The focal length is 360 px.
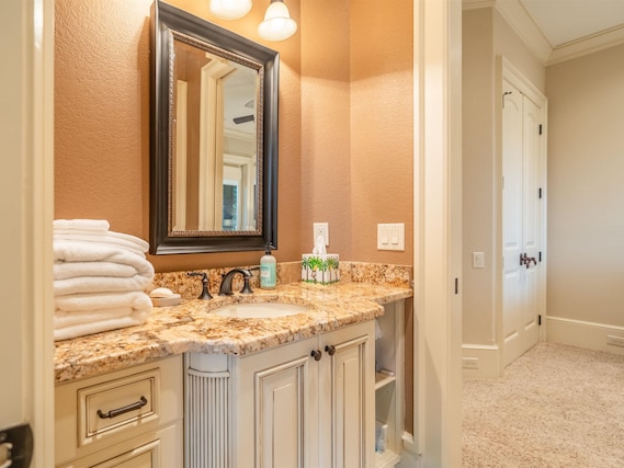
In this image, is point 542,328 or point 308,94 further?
point 542,328

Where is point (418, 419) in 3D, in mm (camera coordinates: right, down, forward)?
(449, 780, 1513)

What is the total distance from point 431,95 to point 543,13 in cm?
233

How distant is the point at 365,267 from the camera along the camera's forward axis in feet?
5.67

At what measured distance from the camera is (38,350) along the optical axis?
0.41 meters

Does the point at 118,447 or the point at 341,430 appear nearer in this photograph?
the point at 118,447

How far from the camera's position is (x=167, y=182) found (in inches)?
52.4

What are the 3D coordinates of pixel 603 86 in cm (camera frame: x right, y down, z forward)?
(268, -136, 323)

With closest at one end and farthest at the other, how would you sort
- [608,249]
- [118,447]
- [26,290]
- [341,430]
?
[26,290], [118,447], [341,430], [608,249]

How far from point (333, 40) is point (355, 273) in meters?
1.18

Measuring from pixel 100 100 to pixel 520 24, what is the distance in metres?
3.26

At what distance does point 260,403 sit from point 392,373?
0.84 meters

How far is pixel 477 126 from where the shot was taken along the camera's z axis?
2.71m

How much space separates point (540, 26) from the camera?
3076mm

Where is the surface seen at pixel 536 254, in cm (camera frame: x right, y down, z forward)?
(216, 20, 341)

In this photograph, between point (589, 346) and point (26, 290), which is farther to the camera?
point (589, 346)

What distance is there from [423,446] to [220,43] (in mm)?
1867

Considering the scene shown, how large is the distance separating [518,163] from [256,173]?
101 inches

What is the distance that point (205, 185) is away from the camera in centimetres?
147

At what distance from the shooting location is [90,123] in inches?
46.6

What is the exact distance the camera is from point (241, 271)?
1.42m

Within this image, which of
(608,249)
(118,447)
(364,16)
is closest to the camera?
(118,447)

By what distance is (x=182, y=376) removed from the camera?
3.05ft
